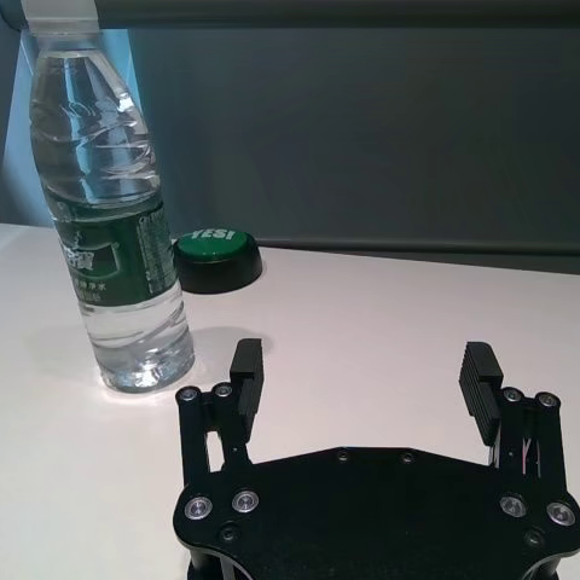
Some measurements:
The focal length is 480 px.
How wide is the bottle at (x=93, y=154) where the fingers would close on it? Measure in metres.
Looks like 0.056 m.

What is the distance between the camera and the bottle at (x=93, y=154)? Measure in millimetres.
236 mm, roughly.

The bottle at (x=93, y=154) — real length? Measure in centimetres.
I make the bottle at (x=93, y=154) about 20.4 cm.

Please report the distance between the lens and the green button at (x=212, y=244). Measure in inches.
16.9 in or so.

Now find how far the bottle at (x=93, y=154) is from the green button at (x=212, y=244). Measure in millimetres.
It's about 195 mm.

